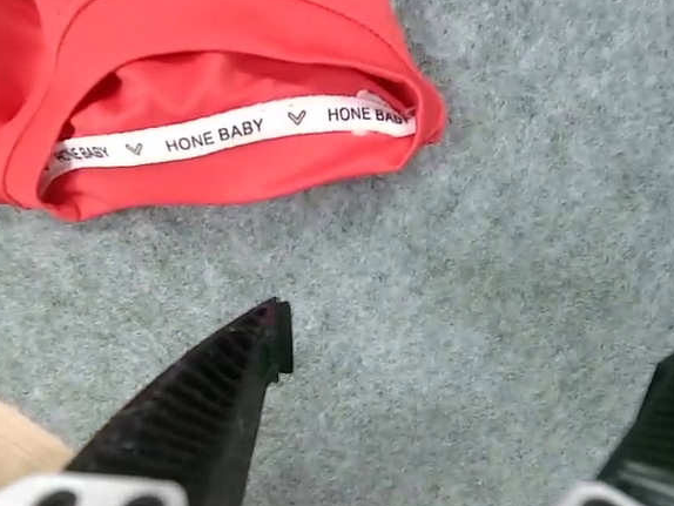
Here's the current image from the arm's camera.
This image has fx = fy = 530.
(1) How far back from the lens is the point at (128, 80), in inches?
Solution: Roughly 5.7 in from the viewpoint.
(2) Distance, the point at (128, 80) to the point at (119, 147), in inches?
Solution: Roughly 0.7 in.
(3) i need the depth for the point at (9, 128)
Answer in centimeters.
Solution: 15.7 cm from the camera.
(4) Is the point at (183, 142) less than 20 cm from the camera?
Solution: Yes
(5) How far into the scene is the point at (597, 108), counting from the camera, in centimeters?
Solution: Looks like 19.7 cm.
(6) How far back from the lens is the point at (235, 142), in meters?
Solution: 0.150 m from the camera.
